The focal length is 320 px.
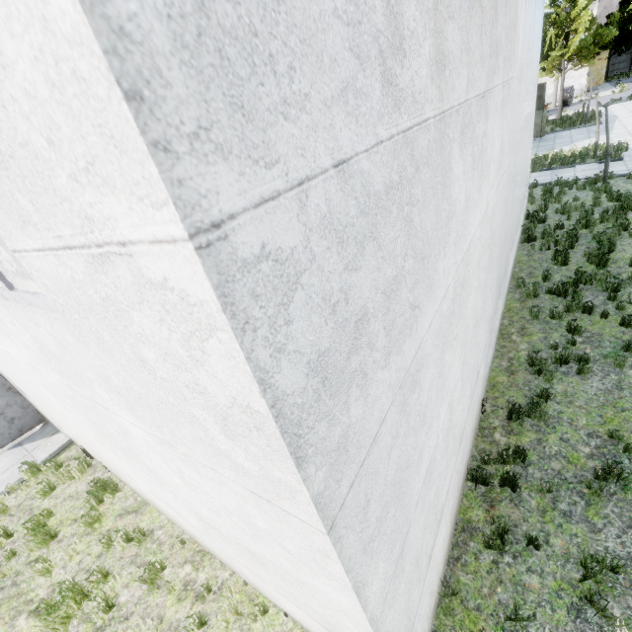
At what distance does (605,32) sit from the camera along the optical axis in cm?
2627

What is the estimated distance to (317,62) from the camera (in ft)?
3.35

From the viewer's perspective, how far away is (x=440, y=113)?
7.13 feet

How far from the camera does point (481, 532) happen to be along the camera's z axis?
4555mm

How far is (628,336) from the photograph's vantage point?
686 cm

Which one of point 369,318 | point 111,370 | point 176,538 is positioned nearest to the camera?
point 369,318

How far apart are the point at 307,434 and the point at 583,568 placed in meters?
5.16

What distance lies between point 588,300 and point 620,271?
186 centimetres

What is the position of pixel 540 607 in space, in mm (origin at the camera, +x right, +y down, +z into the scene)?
(2691, 3495, 3785)

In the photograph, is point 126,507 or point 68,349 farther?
point 126,507

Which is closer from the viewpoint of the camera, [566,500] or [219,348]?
[219,348]

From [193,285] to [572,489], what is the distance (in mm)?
6298

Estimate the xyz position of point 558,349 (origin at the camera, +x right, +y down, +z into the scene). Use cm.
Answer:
(535, 73, 697)

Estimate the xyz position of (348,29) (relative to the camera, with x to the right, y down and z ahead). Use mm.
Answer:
(116, -1041, 1146)

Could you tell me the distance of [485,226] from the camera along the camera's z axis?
4.36 meters

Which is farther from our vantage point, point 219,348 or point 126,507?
point 126,507

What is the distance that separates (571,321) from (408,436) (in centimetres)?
776

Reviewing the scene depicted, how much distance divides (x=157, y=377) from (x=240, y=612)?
4.87 m

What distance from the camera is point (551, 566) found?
4066mm

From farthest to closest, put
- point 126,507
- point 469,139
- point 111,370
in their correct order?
point 126,507, point 469,139, point 111,370

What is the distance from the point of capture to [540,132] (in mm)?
25203

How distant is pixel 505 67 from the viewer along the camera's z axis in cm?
448

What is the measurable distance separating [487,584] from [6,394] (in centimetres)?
1178
